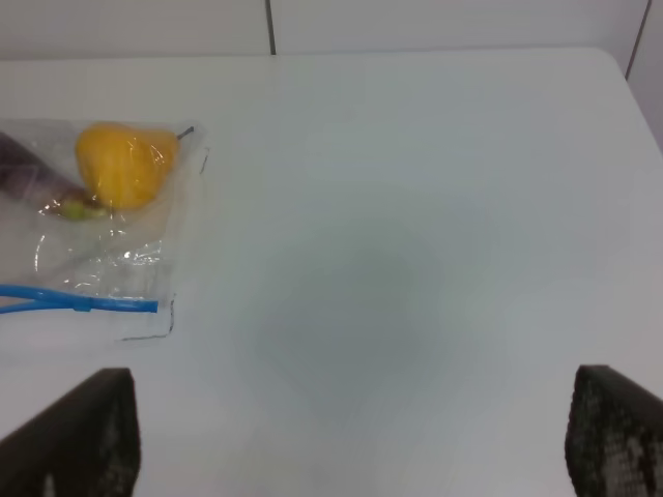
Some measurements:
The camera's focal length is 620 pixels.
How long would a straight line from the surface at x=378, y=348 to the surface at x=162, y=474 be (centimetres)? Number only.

16.4

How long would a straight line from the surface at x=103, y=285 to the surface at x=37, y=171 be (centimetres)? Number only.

16.5

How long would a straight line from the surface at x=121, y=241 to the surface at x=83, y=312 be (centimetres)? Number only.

6.9

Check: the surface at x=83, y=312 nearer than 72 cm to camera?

Yep

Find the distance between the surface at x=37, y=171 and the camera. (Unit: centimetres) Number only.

58.0

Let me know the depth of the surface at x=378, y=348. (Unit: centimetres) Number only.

44.2

